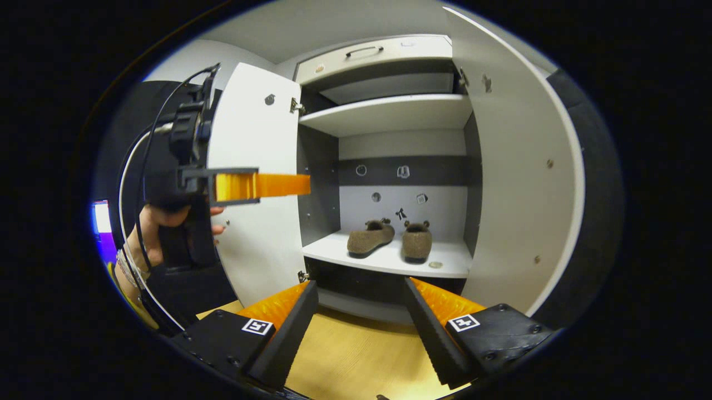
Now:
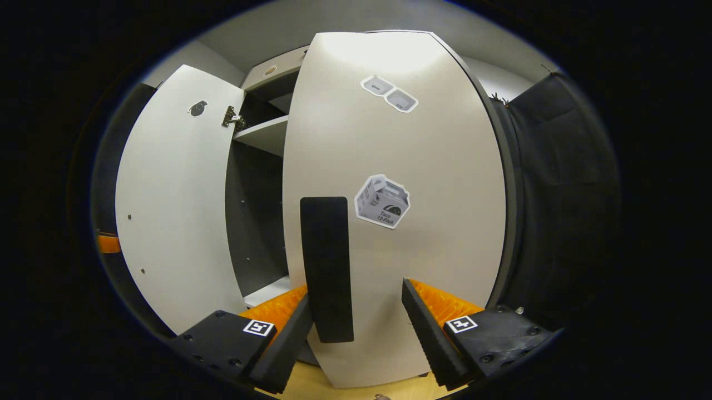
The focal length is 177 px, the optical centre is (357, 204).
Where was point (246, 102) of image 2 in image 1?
[302, 94]
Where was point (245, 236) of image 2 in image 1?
[308, 196]
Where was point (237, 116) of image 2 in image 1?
[299, 105]
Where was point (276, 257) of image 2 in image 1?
[329, 216]
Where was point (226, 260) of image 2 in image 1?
[294, 213]
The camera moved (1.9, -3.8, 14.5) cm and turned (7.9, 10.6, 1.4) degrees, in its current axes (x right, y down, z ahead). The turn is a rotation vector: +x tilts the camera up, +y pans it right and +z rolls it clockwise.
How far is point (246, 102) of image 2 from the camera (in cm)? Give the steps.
Same point in image 1: (302, 94)
Lens distortion: too large to triangulate
Depth ≈ 32.4 cm
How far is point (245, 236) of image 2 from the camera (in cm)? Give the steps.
Same point in image 1: (308, 196)
Lens distortion: too large to triangulate
Depth ≈ 35.8 cm
